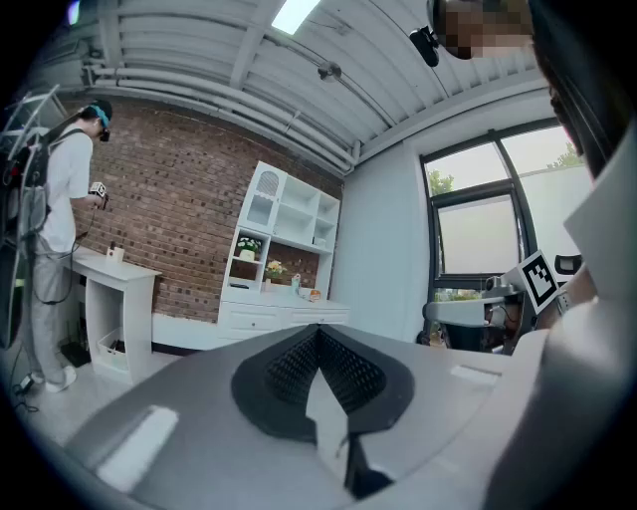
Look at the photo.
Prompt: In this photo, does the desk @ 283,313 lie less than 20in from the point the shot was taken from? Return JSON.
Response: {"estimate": false}

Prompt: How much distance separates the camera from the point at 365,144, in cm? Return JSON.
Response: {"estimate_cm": 190.7}

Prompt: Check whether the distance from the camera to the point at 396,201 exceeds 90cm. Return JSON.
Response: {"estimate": true}

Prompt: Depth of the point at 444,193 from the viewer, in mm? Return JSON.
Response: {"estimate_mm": 1267}

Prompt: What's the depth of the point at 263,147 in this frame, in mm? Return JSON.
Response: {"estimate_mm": 1578}

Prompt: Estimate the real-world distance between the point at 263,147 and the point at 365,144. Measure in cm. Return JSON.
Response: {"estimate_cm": 145.9}

